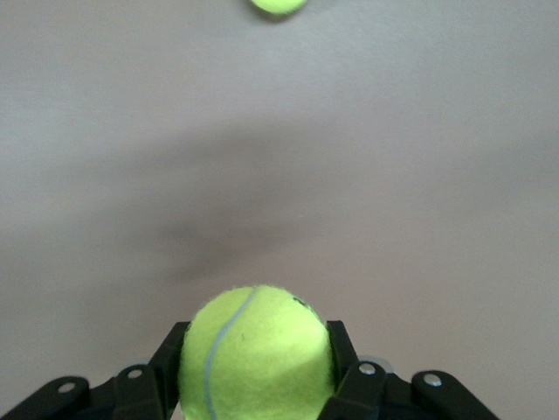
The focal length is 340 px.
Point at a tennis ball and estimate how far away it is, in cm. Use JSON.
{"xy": [257, 353], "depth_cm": 11.7}
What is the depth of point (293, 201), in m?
0.38
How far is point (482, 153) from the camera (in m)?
0.36
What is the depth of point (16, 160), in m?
0.36
